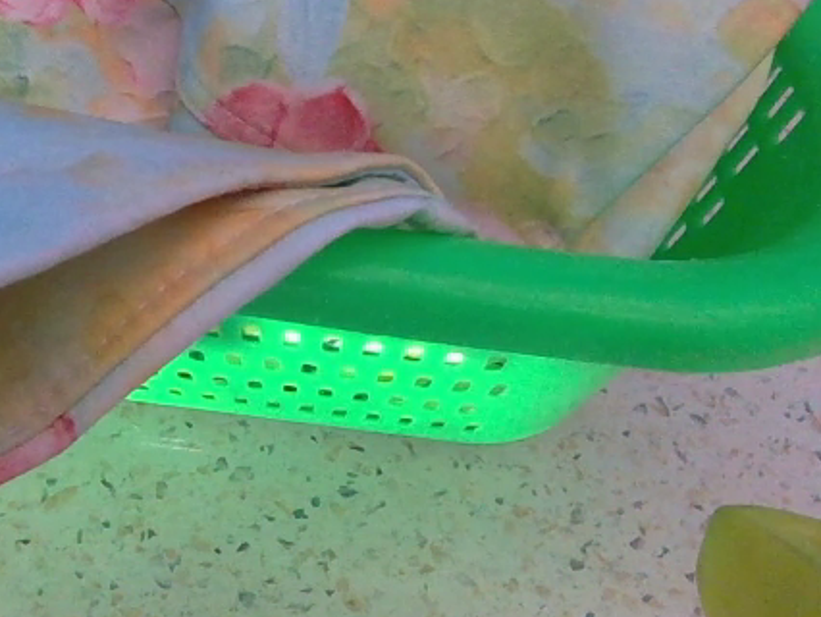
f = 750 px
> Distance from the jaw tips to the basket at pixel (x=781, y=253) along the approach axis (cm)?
Around 2.9 centimetres forward.
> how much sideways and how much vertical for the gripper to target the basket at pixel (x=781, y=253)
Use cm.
6.4 centimetres to the right and 2.7 centimetres up, then it's aligned.
